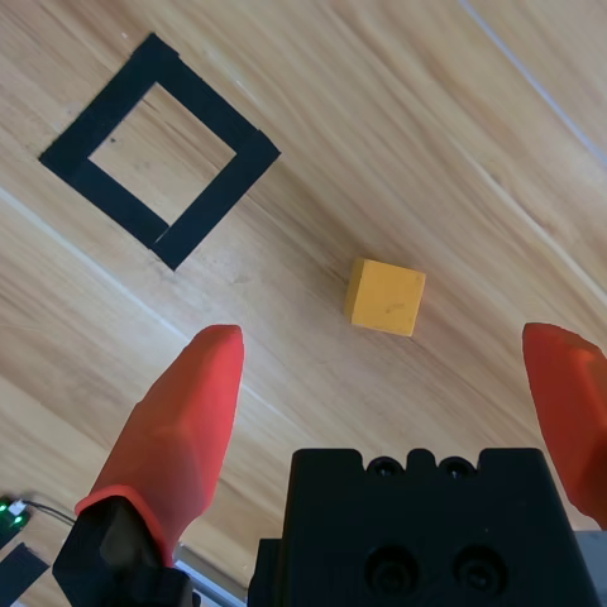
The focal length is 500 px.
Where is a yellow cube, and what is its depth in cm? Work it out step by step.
Location: (385, 291)
Edges: (376, 330), (391, 266)
Size in the image = √((391 − 376)² + (330 − 266)²) = 66 px
Actual size ≈ 4.0 cm
Depth = focal length × actual size / size in the image = 500 × 4.0 / 66 = 30.3 cm
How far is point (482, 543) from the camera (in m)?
0.067
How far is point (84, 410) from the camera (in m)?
0.317
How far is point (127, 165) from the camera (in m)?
0.303
